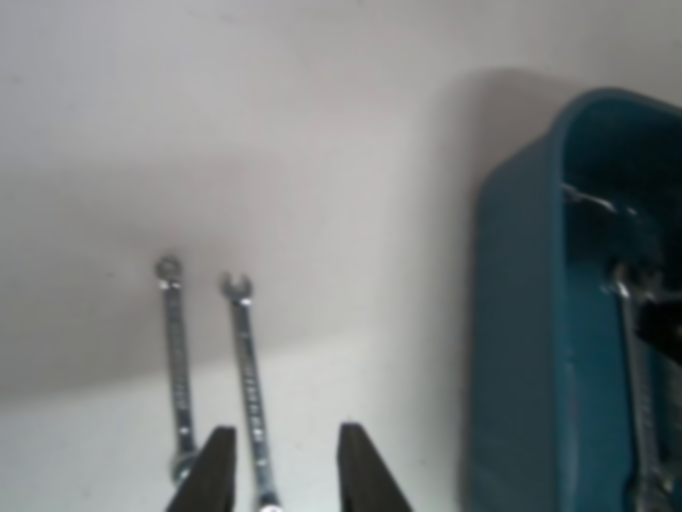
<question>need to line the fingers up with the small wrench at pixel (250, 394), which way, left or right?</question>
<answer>left</answer>
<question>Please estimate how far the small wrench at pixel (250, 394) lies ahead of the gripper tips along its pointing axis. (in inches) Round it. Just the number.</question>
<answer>2</answer>
